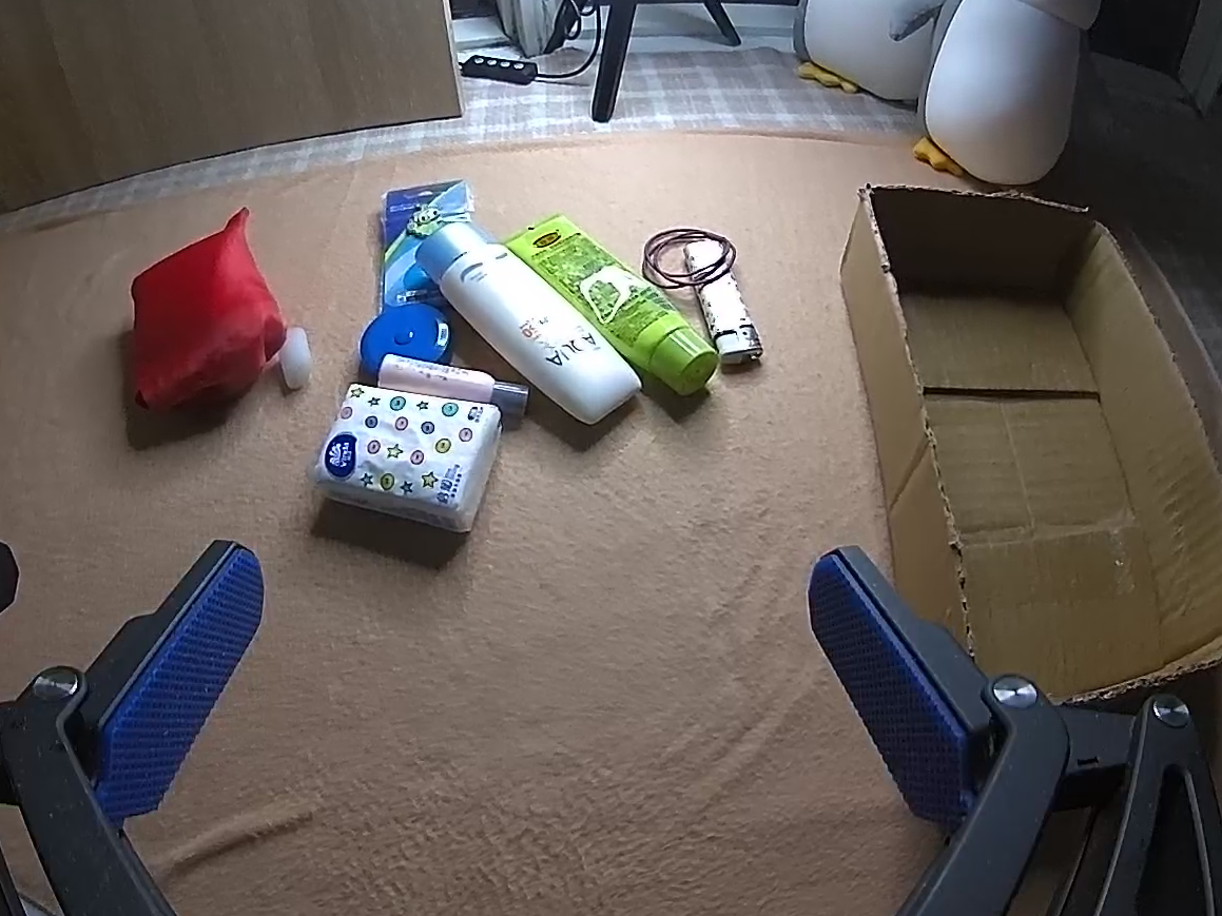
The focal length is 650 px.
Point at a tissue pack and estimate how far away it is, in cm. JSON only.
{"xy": [409, 458], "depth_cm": 27.8}
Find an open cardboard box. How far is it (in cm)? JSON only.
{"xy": [1047, 431], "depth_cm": 26.5}
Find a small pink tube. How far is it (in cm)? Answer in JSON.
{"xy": [451, 381], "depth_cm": 30.9}
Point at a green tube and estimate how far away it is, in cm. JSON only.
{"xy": [615, 299], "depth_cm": 34.1}
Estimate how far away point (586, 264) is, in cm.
36.2
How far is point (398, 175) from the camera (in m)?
0.458
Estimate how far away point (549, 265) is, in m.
0.367
